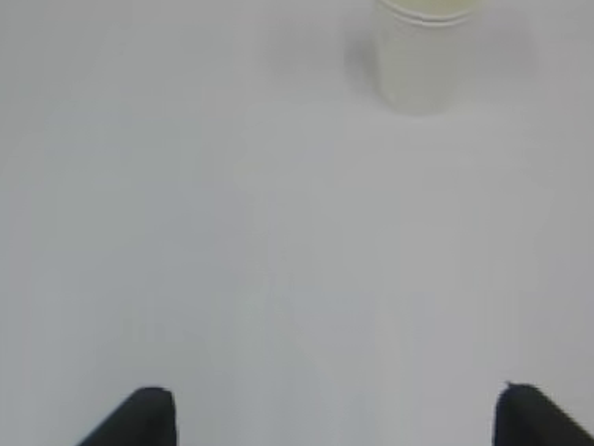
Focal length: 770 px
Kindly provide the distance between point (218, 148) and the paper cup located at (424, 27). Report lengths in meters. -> Point (218, 148) and the paper cup located at (424, 27) sit about 0.147 meters from each other.
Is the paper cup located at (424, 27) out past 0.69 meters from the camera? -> nope
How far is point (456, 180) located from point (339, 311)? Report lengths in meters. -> The straight-line distance between point (456, 180) and point (339, 311) is 0.119 meters.
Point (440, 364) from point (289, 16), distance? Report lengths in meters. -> The vector from point (440, 364) to point (289, 16) has a length of 0.305 meters.
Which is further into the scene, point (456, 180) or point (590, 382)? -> Ranking point (456, 180) and point (590, 382) by depth, the farther comes out as point (456, 180).
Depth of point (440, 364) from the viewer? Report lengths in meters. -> The camera depth at point (440, 364) is 0.386 meters.
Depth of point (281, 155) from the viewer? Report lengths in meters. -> In this image, the depth of point (281, 155) is roughly 0.486 meters.
